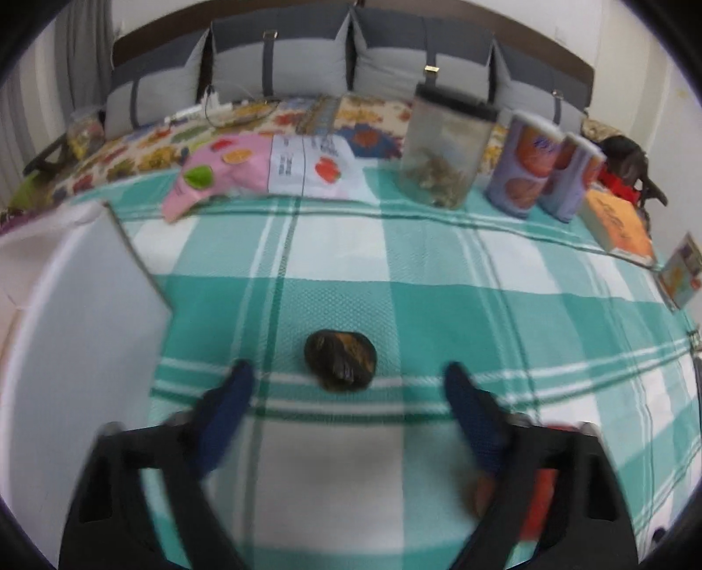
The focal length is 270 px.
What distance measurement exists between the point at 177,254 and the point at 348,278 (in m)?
0.151

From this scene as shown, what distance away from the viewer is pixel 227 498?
0.329 feet

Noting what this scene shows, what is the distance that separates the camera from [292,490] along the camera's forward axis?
0.108 m

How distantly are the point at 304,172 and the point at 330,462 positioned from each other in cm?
22.9

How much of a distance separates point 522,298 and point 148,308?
27.5 centimetres

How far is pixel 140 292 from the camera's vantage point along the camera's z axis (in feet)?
0.418

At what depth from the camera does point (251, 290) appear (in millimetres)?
184

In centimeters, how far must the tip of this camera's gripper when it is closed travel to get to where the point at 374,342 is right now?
3.7

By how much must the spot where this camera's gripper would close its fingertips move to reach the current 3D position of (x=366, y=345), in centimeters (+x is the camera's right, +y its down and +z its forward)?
(1.0, -0.5, 1.4)

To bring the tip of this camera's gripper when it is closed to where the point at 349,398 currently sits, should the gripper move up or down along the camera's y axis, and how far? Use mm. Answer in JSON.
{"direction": "down", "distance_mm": 25}

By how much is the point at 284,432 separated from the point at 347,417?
36 millimetres

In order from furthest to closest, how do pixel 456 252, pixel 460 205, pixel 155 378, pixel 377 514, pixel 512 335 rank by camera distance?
pixel 460 205, pixel 456 252, pixel 512 335, pixel 155 378, pixel 377 514

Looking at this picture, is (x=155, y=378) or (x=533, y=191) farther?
(x=533, y=191)

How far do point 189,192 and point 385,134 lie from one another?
520 millimetres

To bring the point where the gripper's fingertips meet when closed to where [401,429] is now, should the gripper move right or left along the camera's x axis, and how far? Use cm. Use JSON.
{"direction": "right", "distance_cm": 2.9}

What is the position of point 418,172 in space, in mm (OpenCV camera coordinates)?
(73, -120, 252)

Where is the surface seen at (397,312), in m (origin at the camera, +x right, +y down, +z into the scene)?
(0.033, 0.015, 0.178)

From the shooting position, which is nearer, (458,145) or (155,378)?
(155,378)

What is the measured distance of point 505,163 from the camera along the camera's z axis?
23.5cm

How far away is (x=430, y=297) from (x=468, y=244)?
0.079 m

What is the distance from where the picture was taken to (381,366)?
0.154m

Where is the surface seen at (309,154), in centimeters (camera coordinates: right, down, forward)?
(-3.8, -13.6, 24.6)

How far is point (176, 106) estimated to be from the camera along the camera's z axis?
2.404 feet

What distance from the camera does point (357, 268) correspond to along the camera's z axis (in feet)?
0.658

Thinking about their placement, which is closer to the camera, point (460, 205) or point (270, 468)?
point (270, 468)

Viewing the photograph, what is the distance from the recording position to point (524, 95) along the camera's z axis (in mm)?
711

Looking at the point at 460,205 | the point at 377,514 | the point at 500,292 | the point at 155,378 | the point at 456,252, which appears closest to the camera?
the point at 377,514
